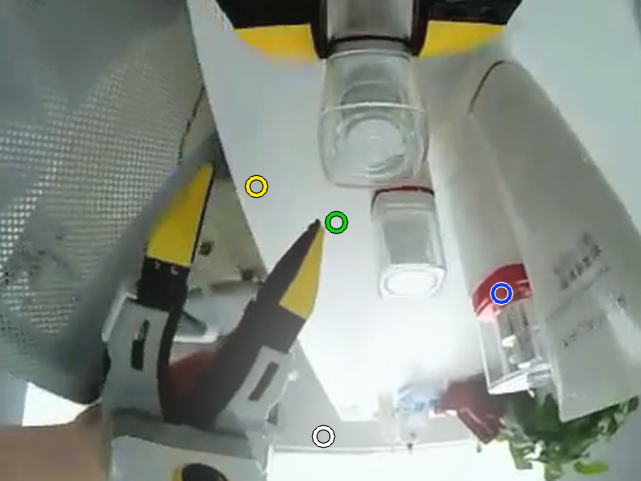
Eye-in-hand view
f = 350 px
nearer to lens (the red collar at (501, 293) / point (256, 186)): The red collar at (501, 293).
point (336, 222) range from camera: 30.8 centimeters.
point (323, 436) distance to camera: 201.3 centimeters.
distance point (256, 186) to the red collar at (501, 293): 20.1 centimeters.
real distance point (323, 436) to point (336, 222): 212.2 centimeters.
